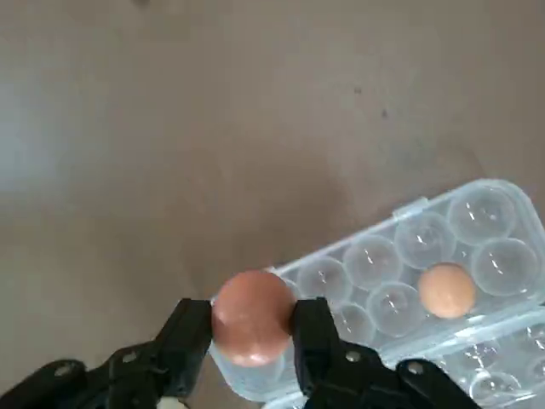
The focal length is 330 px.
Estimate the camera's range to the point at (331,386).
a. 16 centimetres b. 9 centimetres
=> b
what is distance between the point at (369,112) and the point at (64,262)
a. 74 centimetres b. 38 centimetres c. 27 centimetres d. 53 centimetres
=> b
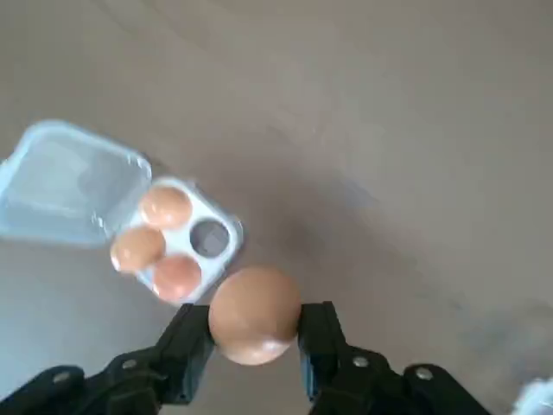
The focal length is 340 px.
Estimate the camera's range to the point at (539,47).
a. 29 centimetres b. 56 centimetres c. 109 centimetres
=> a
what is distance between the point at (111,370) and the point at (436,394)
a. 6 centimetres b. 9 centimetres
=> b
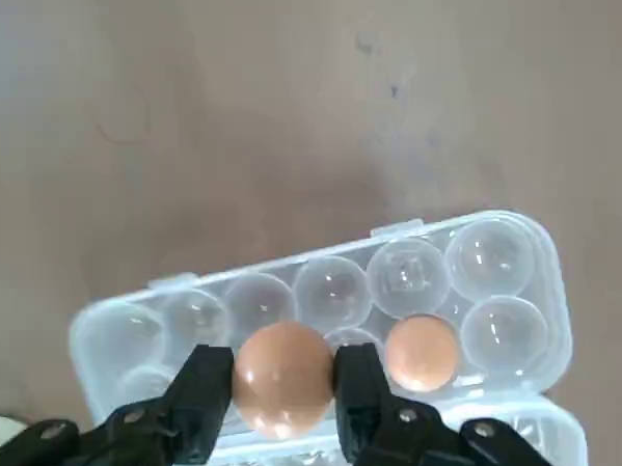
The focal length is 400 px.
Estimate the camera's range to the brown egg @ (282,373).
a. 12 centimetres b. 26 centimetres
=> a
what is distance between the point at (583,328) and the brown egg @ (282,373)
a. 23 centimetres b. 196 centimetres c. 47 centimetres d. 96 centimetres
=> a
